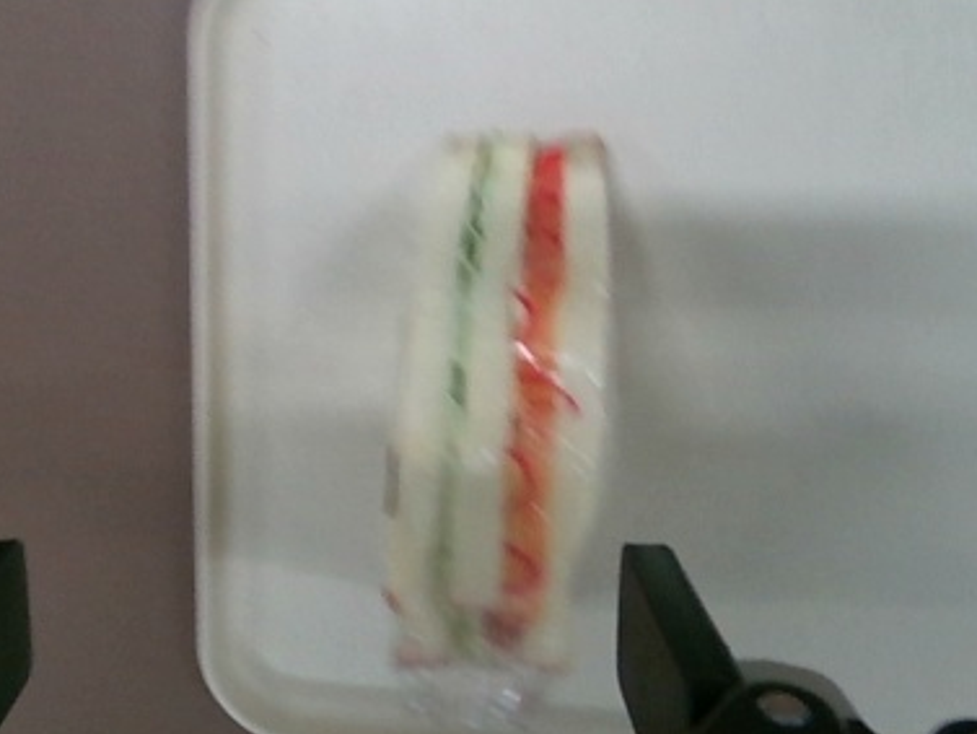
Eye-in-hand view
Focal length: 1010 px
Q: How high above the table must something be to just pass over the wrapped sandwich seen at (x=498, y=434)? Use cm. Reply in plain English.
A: Measured up from the table, the highest point of the wrapped sandwich seen at (x=498, y=434) is at 8.1 centimeters.
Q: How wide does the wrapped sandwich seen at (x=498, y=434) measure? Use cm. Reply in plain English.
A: Measured across, the wrapped sandwich seen at (x=498, y=434) comes to 5.2 centimeters.
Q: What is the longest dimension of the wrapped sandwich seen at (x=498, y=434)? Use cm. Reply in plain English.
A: The longest visible dimension of the wrapped sandwich seen at (x=498, y=434) is 14.4 centimeters.
